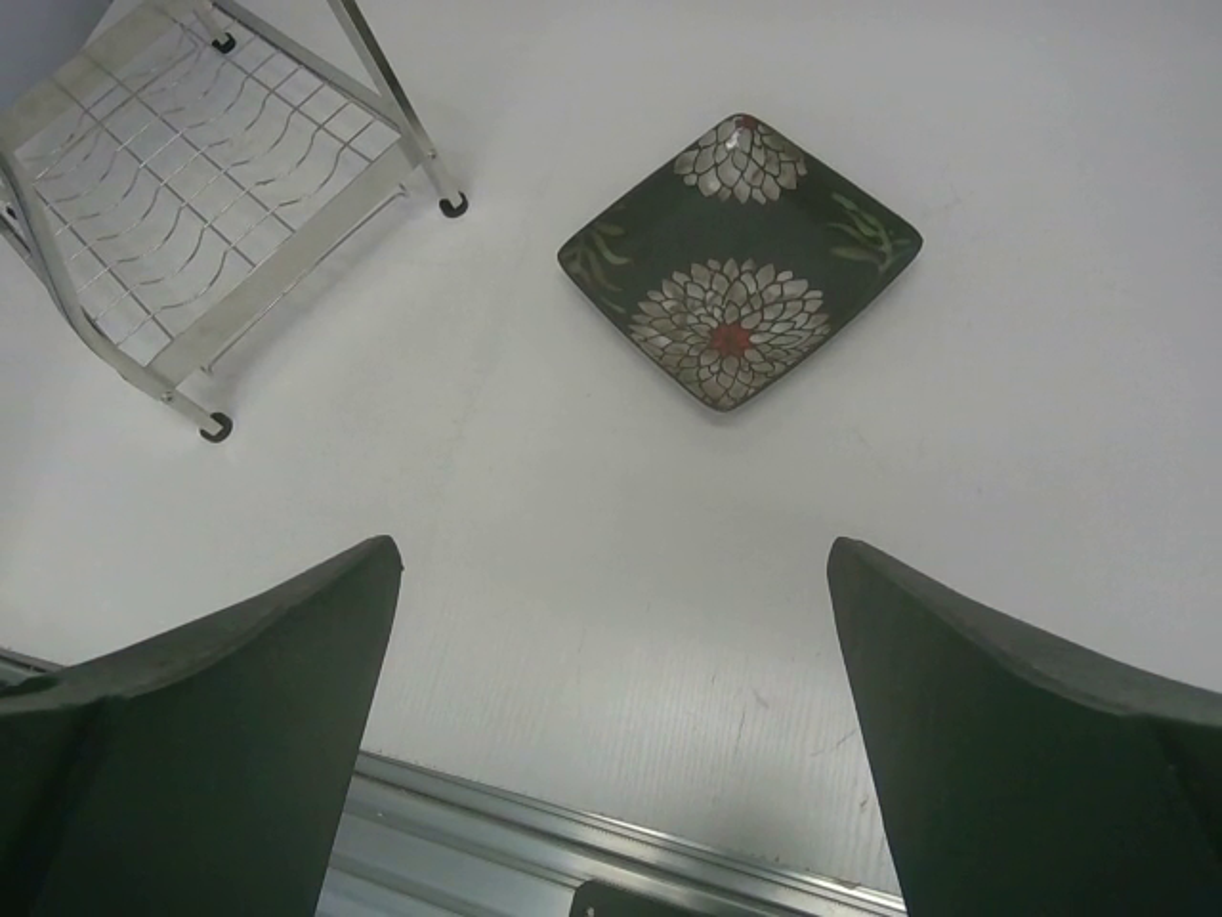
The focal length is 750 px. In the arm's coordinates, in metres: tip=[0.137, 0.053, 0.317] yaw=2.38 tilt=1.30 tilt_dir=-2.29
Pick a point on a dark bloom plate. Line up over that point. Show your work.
Dark bloom plate: at (745, 253)
Where the gripper would land: (702, 712)
Gap right in the image ≈ 0.047 m
Gap up in the image ≈ 0.316 m
Image right, in the arm's axes = (cos(yaw), sin(yaw)) = (cos(2.38), sin(2.38)) = (-0.724, 0.690)
Image up, in the arm's axes = (-sin(yaw), cos(yaw)) = (-0.690, -0.724)
Move = gap right × image right + gap up × image up = 0.047 × (-0.724, 0.690) + 0.316 × (-0.690, -0.724) = (-0.252, -0.196) m
Target = tip + move = (0.137, 0.053) + (-0.252, -0.196) = (-0.115, -0.143) m
Length of the move = √((-0.252)² + (-0.196)²) = 0.319 m
Lined up before moving (within 0.02 m)? 0.319 ≥ 0.02, so no
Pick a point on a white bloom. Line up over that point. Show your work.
White bloom: at (728, 325)
Where the gripper would land: (702, 712)
Gap right in the image ≈ 0.031 m
Gap up in the image ≈ 0.255 m
Image right, in the arm's axes = (cos(yaw), sin(yaw)) = (cos(2.38), sin(2.38)) = (-0.724, 0.690)
Image up, in the arm's axes = (-sin(yaw), cos(yaw)) = (-0.690, -0.724)
Move = gap right × image right + gap up × image up = 0.031 × (-0.724, 0.690) + 0.255 × (-0.690, -0.724) = (-0.198, -0.163) m
Target = tip + move = (0.137, 0.053) + (-0.198, -0.163) = (-0.061, -0.110) m
Length of the move = √((-0.198)² + (-0.163)²) = 0.256 m
Lined up before moving (within 0.02 m)? 0.256 ≥ 0.02, so no
